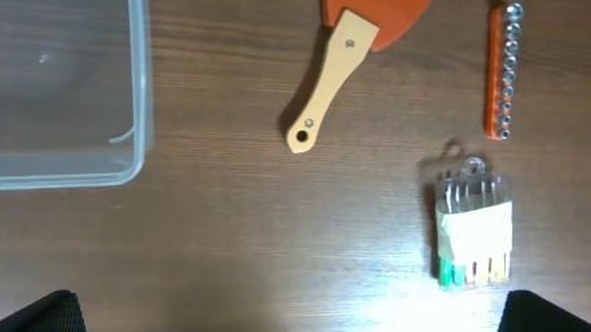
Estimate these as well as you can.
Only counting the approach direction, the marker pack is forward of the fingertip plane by 26.1 centimeters.
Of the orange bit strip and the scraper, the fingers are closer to the scraper.
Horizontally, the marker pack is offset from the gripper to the right.
